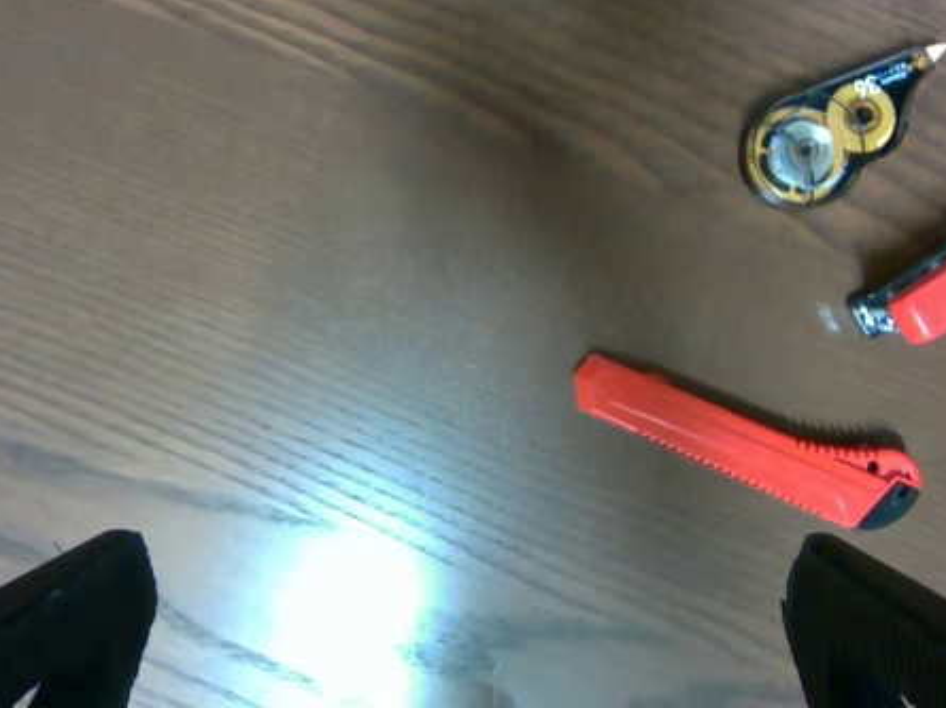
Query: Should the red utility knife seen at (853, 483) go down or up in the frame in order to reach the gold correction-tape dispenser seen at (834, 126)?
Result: up
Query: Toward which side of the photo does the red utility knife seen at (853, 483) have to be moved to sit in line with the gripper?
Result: left
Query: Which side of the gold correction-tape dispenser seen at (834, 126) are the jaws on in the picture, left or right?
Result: left
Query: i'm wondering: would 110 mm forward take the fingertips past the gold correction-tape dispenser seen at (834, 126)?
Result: no
